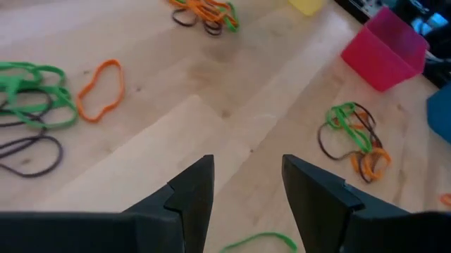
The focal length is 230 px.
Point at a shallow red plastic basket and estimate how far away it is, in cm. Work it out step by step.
Pixel: (384, 53)
Endpoints: (361, 29), (413, 76)
Size in the image = √((413 − 361)² + (76 − 29)²) = 70 px
Physical size ≈ 11.9 cm
Distance from the camera = focal length × physical size ÷ size in the image = 230 × 11.9 ÷ 70 = 39.1 cm
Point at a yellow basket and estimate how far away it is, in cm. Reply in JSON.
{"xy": [309, 10], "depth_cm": 47.3}
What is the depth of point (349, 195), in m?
0.07
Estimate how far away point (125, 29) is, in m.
0.27
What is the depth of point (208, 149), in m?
0.24
